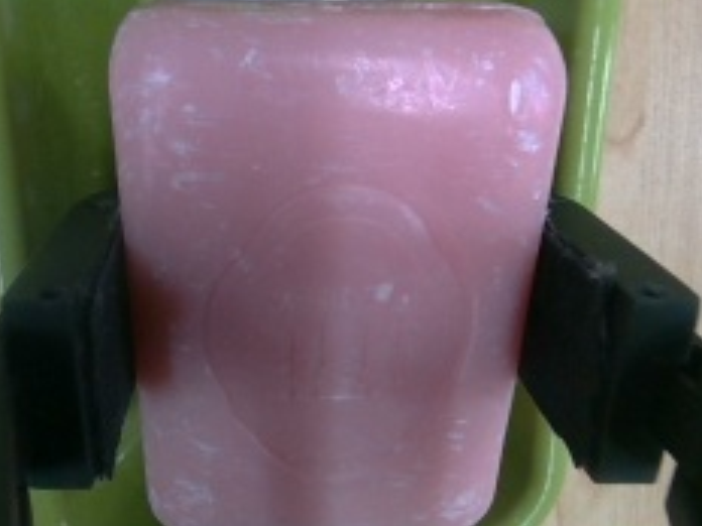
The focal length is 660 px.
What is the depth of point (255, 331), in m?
0.074
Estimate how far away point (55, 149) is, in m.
0.102
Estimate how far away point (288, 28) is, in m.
0.064
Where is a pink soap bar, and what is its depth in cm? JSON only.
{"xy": [340, 128], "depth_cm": 6.5}
